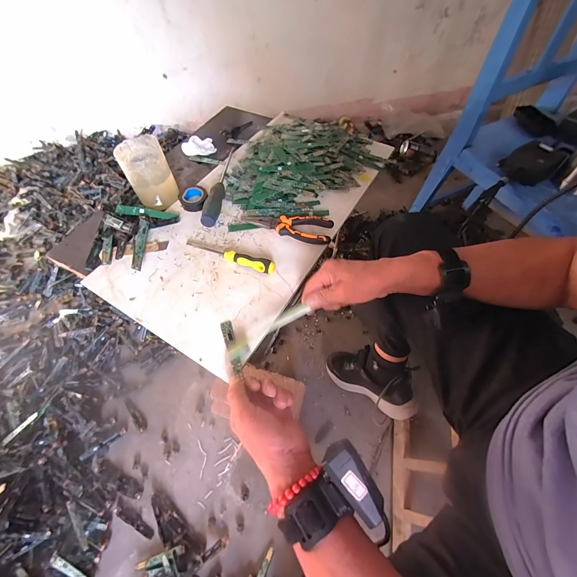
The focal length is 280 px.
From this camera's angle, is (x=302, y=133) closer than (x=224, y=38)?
Yes

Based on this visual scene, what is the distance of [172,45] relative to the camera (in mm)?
943

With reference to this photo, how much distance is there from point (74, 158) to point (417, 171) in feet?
4.43

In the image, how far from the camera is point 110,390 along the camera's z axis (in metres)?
0.75

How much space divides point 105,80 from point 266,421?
131.4 centimetres

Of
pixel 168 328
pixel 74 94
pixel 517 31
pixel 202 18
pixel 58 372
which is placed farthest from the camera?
pixel 74 94

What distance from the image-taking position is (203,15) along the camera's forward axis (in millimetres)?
901

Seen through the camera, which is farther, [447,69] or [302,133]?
[447,69]

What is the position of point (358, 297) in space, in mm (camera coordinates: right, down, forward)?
(92, 12, 366)

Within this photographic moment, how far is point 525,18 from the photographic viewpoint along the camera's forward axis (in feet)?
1.52

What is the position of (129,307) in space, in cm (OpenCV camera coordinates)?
(-23.3, 2.8, 40.7)

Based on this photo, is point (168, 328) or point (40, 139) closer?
point (168, 328)

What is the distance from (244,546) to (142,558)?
0.21 m

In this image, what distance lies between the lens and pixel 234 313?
1.338ft

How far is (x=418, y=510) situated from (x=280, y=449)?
1.789ft

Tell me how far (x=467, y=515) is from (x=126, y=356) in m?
0.82

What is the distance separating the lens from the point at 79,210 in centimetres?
102.7

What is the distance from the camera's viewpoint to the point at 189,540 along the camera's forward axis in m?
0.59

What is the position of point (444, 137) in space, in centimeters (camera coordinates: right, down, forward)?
(61.0, -59.1, 108.7)

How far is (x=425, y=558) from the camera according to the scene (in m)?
0.31

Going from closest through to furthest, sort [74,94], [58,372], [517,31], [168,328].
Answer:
1. [168,328]
2. [517,31]
3. [58,372]
4. [74,94]

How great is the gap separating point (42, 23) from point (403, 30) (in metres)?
1.11

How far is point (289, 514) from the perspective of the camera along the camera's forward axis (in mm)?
250
